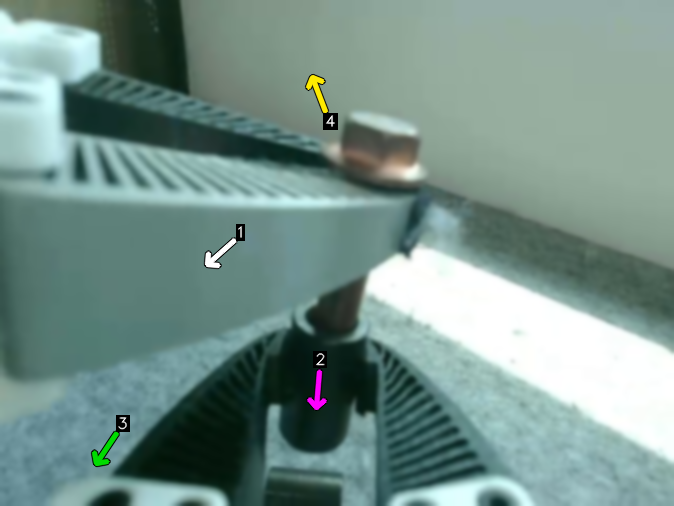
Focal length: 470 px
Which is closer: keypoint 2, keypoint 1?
keypoint 1
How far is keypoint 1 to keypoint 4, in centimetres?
57 cm
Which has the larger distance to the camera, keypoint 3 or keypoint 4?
keypoint 4
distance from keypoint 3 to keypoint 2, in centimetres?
17 cm
